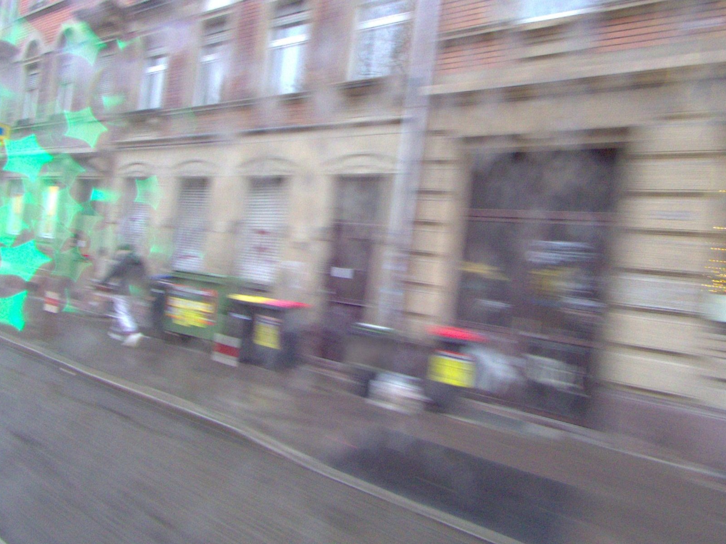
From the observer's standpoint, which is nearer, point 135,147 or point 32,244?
point 135,147

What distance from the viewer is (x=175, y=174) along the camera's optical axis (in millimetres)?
9570

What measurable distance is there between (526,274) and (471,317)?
0.95 metres

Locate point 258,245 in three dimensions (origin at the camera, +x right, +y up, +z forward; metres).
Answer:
(-1.98, 0.47, 8.43)

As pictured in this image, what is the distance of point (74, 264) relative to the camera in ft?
37.9

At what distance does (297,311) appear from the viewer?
707 cm

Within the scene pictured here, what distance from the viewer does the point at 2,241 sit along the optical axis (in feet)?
36.1

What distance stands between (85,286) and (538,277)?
1050 cm

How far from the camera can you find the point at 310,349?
24.3 feet

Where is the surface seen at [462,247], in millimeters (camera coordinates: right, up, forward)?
(1483, 349, 6724)

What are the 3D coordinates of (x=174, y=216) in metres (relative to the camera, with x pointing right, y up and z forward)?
(-4.04, 1.13, 9.52)

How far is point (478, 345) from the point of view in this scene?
5498 mm

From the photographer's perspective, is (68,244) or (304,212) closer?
(304,212)

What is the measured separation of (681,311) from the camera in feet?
16.5

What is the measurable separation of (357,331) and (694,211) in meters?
4.12

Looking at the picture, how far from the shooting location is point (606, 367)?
564 centimetres

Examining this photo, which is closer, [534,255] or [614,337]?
[614,337]

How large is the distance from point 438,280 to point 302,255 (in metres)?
2.48

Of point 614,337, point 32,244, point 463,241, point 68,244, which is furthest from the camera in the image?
point 32,244

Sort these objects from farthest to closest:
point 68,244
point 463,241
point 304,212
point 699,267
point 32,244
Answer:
point 32,244, point 68,244, point 304,212, point 463,241, point 699,267

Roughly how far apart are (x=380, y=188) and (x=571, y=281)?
4063 mm

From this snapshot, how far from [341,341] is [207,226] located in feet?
11.9

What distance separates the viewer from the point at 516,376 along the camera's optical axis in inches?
243
